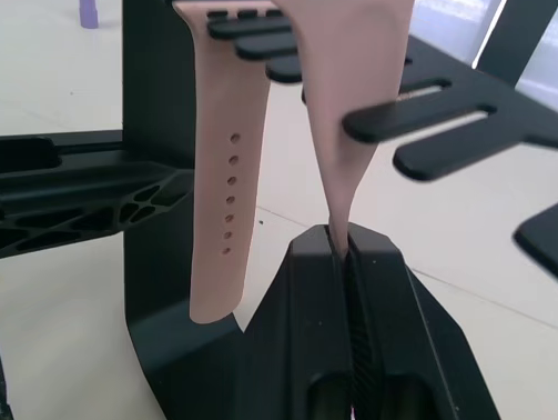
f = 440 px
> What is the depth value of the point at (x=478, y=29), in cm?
66.3 centimetres or so.
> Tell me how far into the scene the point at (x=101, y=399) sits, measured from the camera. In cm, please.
About 19.6 centimetres.
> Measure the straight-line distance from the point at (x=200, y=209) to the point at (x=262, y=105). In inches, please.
Best guess: 1.5 inches.
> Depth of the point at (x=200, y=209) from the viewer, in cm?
Close to 13.5 centimetres.
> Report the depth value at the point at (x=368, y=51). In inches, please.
About 2.6 inches.
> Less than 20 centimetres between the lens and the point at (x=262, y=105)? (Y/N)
Y
